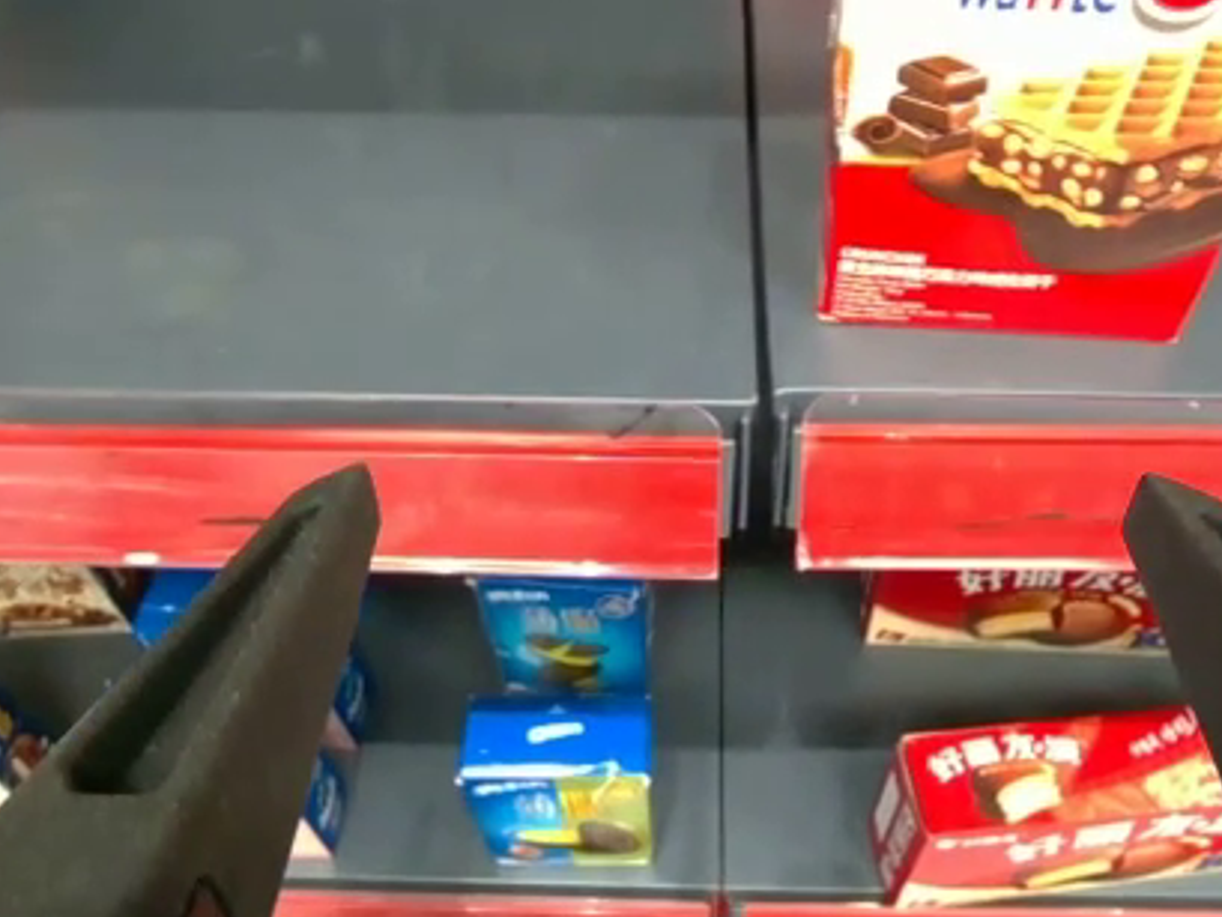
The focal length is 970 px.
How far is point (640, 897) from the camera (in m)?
0.582
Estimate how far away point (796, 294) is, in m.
0.274
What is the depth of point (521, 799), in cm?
51.3
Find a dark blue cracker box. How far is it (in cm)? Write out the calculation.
Position in the image: (557, 754)
Endpoints: (458, 781), (649, 781)
Span in pixels = 649 - 458 = 191 px
Real span ≈ 9.8 cm
Distance = focal length × real span / span in pixels = 970 × 9.8 / 191 = 49.8 cm
